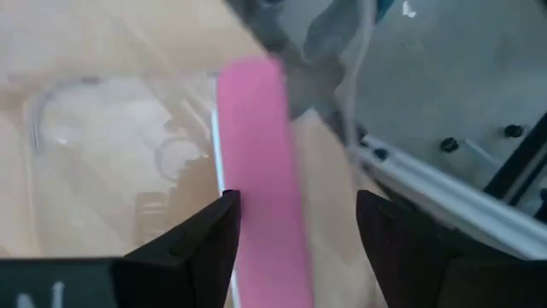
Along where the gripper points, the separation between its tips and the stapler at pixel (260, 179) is 9 millimetres.
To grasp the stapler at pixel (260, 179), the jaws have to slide left.
